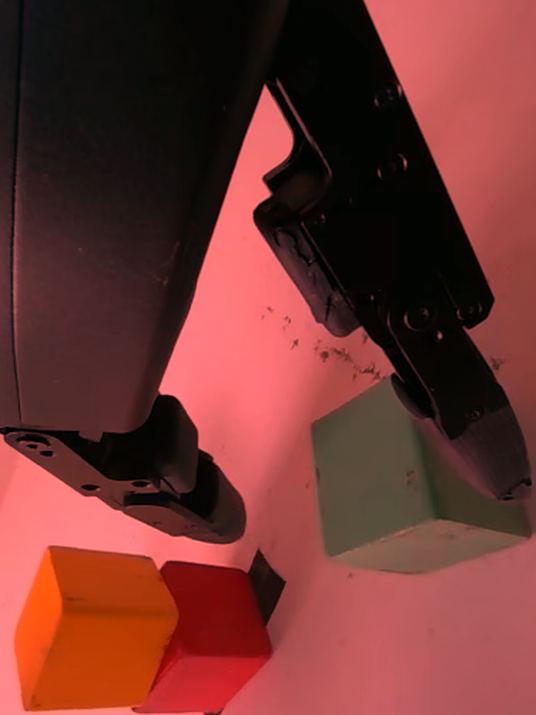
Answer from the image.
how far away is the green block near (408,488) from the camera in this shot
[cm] Approximately 15.1 cm.
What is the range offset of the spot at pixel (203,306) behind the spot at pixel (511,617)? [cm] Roughly 24.2 cm farther from the camera.
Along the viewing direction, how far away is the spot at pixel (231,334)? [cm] The camera is 36.7 cm from the spot at pixel (231,334).
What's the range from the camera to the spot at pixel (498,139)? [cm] The camera is 23.3 cm from the spot at pixel (498,139).
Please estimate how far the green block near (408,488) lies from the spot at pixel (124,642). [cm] Roughly 14.3 cm.
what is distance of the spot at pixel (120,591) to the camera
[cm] It's about 22.7 cm away.
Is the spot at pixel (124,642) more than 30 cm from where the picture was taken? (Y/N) N
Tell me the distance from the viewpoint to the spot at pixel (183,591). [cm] It's roughly 24.7 cm from the lens.
